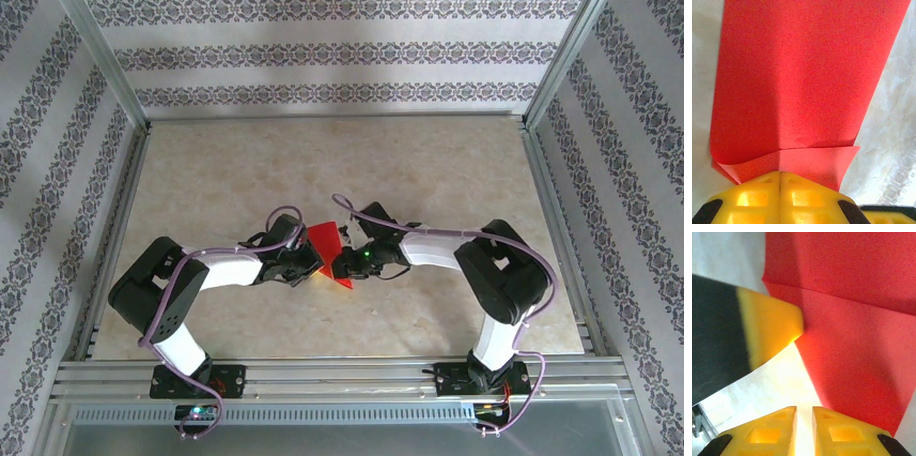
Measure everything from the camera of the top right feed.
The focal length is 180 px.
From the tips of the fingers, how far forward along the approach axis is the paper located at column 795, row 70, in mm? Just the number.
7
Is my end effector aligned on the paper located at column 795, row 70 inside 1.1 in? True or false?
False.
